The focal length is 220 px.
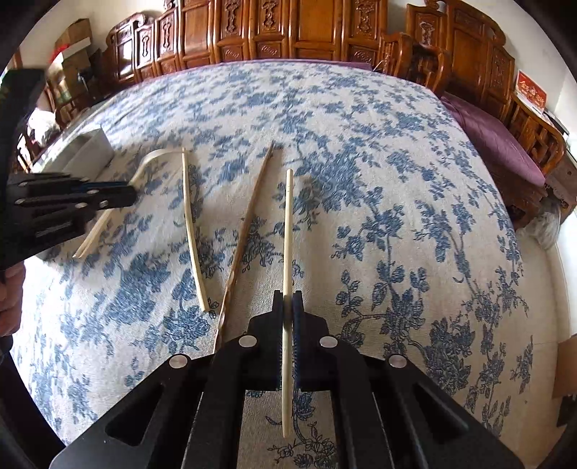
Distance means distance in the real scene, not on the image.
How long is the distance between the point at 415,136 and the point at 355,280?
22.8 cm

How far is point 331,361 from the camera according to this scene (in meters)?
0.072

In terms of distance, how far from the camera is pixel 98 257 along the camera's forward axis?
0.507 feet

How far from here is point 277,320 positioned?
9.5cm

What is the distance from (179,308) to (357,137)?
24.2cm

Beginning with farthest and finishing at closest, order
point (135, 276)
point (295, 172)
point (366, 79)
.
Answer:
1. point (366, 79)
2. point (295, 172)
3. point (135, 276)

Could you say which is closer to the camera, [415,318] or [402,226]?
[415,318]

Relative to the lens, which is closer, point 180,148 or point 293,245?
point 293,245

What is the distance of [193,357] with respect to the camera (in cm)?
11.6

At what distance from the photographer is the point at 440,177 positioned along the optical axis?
7.58 inches

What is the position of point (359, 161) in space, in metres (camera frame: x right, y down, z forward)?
(0.071, -0.081, 0.201)

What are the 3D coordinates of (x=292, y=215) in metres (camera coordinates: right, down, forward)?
(0.004, -0.020, 0.158)

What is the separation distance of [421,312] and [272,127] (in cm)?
24.1

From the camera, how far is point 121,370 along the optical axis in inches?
4.15

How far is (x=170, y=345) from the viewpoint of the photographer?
119 millimetres

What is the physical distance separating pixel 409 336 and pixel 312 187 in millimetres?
138

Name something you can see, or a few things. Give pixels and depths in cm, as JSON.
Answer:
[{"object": "pale wooden chopstick", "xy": [287, 235], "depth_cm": 14.8}]

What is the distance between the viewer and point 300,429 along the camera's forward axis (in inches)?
3.64
